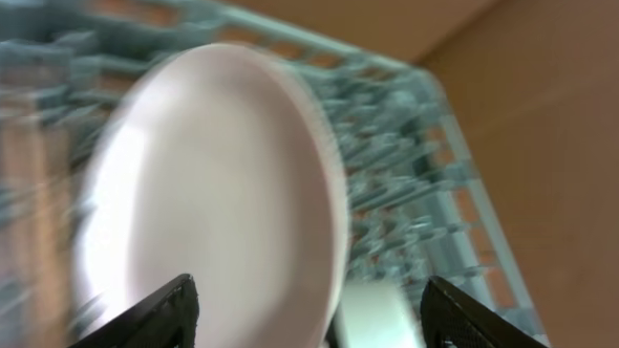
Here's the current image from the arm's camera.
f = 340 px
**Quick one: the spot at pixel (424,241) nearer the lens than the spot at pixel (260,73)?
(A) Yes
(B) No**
B

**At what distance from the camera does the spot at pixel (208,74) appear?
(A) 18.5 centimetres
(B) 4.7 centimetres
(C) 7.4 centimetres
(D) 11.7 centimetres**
A

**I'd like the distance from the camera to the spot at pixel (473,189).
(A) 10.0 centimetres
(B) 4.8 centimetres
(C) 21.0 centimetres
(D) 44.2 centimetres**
D

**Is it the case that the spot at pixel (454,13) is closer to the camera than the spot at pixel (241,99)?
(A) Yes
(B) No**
B

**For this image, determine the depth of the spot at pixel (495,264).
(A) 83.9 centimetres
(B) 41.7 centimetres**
B

